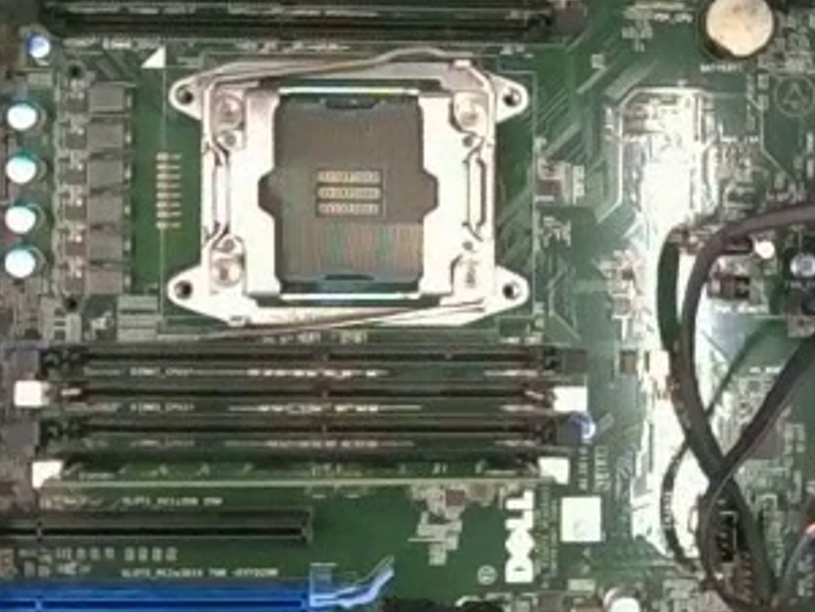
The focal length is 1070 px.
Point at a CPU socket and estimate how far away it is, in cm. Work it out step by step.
Location: (351, 208)
Edge pixels: (202, 191), (493, 191)
Size in pixels = 493 - 202 = 291 px
Real size ≈ 8.4 cm
Depth = focal length × real size / size in pixels = 1070 × 8.4 / 291 = 30.9 cm
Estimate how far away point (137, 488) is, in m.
0.30
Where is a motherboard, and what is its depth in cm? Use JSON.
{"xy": [248, 202], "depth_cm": 30.5}
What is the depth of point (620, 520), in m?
0.31
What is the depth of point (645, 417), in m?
0.31
